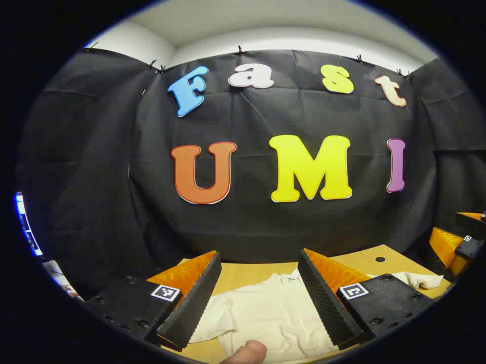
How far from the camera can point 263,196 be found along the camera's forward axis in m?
0.643

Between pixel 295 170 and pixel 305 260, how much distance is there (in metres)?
0.533

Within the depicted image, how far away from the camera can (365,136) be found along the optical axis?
565mm

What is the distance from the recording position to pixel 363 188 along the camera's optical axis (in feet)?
1.835

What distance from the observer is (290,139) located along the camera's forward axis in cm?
61.5

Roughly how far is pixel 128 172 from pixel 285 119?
2.659ft

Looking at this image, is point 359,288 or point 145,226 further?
point 145,226

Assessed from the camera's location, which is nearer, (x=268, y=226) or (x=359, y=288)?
(x=359, y=288)

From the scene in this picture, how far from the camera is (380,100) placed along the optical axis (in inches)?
20.69

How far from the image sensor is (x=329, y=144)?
0.587m

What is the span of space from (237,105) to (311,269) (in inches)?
29.66

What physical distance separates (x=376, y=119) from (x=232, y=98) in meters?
0.727

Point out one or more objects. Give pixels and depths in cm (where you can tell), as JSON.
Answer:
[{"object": "light wooden table", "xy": [374, 252], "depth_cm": 52.0}, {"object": "cream garment", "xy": [268, 313]}]

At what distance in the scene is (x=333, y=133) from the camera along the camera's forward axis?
23.27 inches

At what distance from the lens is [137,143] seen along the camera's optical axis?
680 millimetres

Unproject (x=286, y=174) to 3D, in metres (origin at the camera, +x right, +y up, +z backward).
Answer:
(0.170, 0.033, -0.615)

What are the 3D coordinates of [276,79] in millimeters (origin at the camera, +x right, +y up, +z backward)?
(148, 583, -644)
